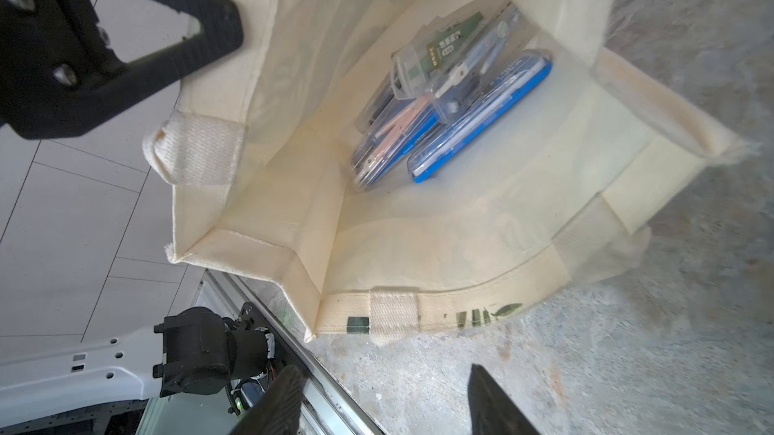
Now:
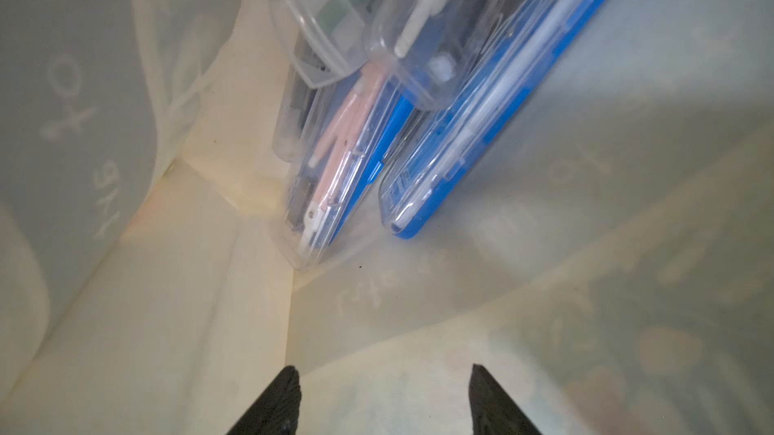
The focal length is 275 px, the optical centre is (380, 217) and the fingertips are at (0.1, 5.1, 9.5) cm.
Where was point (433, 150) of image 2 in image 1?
[441, 141]
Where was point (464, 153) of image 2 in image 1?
[454, 145]
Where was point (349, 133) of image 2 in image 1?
[403, 123]
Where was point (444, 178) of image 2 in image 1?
[442, 154]
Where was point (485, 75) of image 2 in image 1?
[469, 115]
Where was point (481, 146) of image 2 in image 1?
[462, 144]
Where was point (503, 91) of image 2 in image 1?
[475, 123]
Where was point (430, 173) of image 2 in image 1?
[437, 151]
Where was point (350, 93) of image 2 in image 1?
[407, 106]
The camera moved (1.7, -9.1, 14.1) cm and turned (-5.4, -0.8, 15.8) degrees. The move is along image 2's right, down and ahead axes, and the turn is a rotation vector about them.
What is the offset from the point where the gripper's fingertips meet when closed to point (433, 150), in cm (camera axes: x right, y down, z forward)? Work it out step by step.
Same point in image 1: (441, 141)
Lens distortion: small, but non-square pixels can throw off triangulation
Estimated depth ≈ 15.2 cm
Right of the camera ≈ 2.9 cm
Down from the camera ≈ -3.5 cm
From the fingertips = (right, down, depth) - fingertips = (2.9, -3.5, 15.2) - (0.1, 5.1, 9.5) = (2.8, -8.6, 5.7) cm
Would the fingertips close on that exact spot? no
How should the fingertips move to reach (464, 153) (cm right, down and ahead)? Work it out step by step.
Same point in image 1: (454, 145)
Lens distortion: small, but non-square pixels can throw off triangulation
Estimated depth ≈ 14.7 cm
Right of the camera ≈ 4.5 cm
Down from the camera ≈ -3.2 cm
From the fingertips = (right, down, depth) - fingertips = (4.5, -3.2, 14.7) - (0.1, 5.1, 9.5) = (4.4, -8.3, 5.2) cm
Would the fingertips close on that exact spot? no
